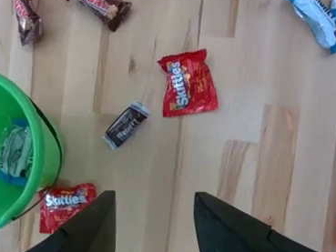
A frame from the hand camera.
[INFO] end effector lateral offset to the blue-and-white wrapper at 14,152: Left 16.4cm.
